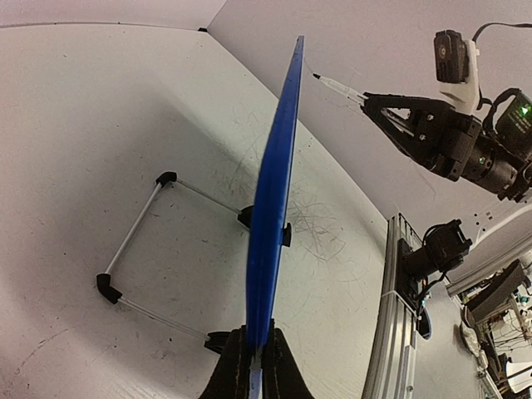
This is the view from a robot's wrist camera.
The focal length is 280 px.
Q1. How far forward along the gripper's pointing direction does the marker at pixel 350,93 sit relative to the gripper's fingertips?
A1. Something like 205 millimetres.

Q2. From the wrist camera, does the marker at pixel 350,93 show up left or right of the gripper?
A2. Right!

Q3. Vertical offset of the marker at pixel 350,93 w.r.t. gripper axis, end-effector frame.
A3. 67 millimetres up.

